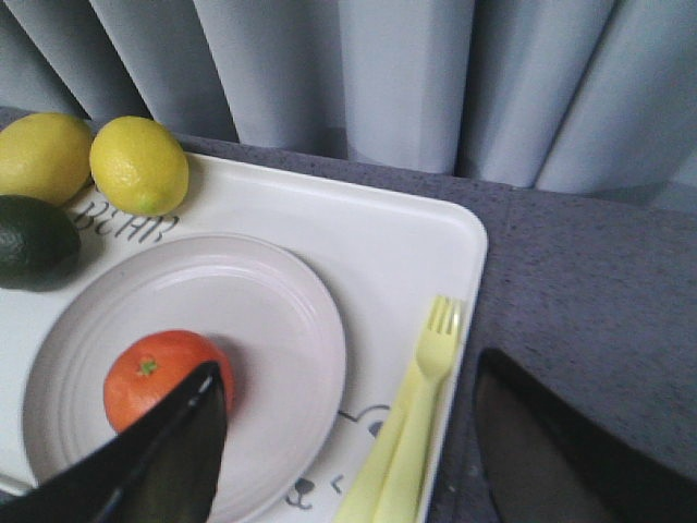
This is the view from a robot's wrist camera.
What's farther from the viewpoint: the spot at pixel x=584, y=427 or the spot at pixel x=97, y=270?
The spot at pixel x=97, y=270.
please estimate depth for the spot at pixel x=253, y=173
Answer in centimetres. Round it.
Approx. 42 centimeters.
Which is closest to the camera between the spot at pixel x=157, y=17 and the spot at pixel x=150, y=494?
The spot at pixel x=150, y=494.
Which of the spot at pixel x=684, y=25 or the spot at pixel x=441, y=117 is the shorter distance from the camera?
The spot at pixel x=684, y=25.
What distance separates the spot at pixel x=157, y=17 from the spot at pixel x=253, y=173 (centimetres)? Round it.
Approx. 13 centimeters.
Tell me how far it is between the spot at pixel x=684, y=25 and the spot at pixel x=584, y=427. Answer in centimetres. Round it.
Approx. 28 centimeters.
